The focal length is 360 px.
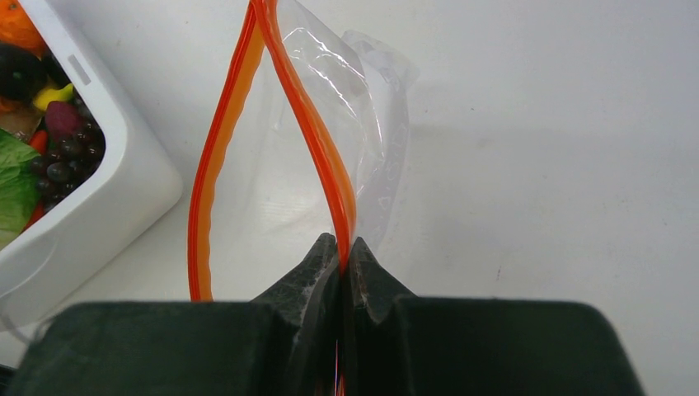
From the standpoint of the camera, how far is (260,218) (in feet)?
1.347

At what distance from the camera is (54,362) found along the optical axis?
0.100 feet

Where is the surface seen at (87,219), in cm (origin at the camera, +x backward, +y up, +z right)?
(-30.7, -2.0, -22.6)

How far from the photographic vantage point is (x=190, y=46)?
475 mm

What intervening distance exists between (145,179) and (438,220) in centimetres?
29.8

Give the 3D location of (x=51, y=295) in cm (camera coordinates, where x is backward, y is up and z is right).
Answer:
(-38.3, -10.8, -32.2)

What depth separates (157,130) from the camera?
1.488 ft

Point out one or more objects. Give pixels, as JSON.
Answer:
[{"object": "zip-top bag", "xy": [374, 124]}]

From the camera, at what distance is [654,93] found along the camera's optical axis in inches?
14.91

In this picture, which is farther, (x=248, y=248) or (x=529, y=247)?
(x=248, y=248)

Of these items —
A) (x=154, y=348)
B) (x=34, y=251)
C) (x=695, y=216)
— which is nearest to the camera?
(x=154, y=348)

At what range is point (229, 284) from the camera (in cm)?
39.8

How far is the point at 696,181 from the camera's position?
1.164 ft

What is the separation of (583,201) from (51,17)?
0.548 metres

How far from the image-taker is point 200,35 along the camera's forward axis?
0.476 meters

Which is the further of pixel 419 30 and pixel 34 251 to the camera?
pixel 419 30

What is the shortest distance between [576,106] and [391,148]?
0.207 meters

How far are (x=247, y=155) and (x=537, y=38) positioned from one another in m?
0.368
